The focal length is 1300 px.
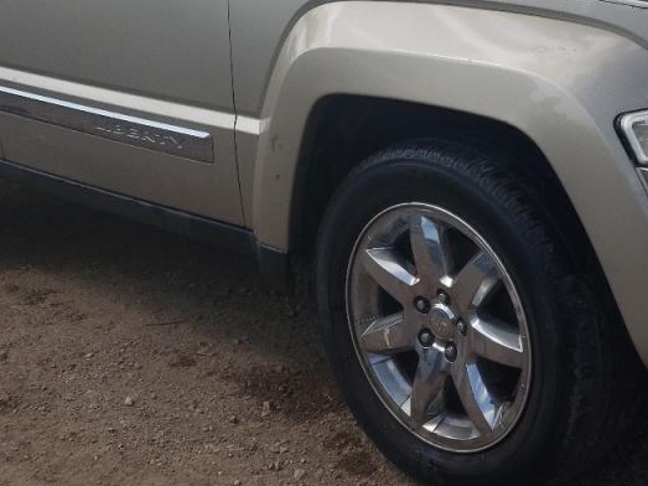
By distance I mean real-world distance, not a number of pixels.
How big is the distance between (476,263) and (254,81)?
2.64 feet

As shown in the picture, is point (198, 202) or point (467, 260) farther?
point (198, 202)

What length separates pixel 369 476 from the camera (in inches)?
128

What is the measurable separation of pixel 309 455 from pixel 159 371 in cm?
75

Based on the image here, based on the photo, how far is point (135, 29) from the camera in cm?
358

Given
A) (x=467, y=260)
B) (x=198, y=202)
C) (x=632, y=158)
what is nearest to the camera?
(x=632, y=158)

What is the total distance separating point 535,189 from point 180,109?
3.86 ft

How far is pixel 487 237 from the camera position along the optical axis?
108 inches

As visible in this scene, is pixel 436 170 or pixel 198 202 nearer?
pixel 436 170

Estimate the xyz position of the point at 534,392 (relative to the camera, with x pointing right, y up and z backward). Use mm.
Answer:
(445, -314, -2751)

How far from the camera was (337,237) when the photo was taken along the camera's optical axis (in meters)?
3.10

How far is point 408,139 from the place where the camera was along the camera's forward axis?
9.73 ft

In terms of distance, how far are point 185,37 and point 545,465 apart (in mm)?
1458

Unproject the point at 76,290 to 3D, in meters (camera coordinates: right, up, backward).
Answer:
(-0.87, -0.16, -4.68)

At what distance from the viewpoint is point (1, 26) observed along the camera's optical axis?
13.4ft

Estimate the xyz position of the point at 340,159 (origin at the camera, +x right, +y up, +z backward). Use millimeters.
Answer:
(41, 211, -3275)

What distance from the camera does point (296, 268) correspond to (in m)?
3.39

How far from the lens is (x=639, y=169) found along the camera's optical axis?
243cm

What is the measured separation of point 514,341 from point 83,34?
1678 millimetres

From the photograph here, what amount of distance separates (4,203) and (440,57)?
349 cm

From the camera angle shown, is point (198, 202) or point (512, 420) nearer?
point (512, 420)

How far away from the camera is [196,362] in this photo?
4.00 metres

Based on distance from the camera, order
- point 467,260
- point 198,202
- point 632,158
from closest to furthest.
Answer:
point 632,158, point 467,260, point 198,202
